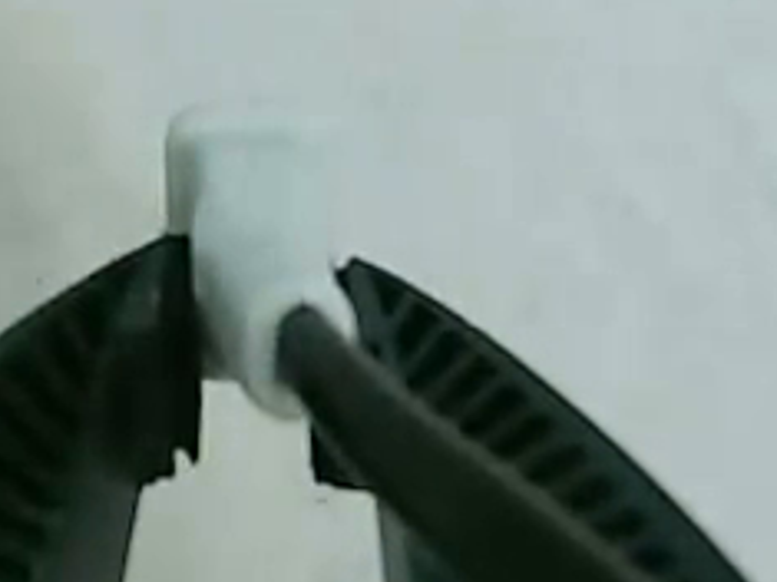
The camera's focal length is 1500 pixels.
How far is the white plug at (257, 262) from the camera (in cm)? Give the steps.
True size ≈ 1.3 cm
Opposite edges: (193, 275), (333, 248)
Apparent size = sqrt((333 - 193)^2 + (275 - 248)^2) = 143 px
Depth = focal length * true size / apparent size = 1500 * 1.3 / 143 = 13.6 cm
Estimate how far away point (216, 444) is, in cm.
21.3
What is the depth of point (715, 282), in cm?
20.6
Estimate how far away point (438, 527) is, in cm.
9.3
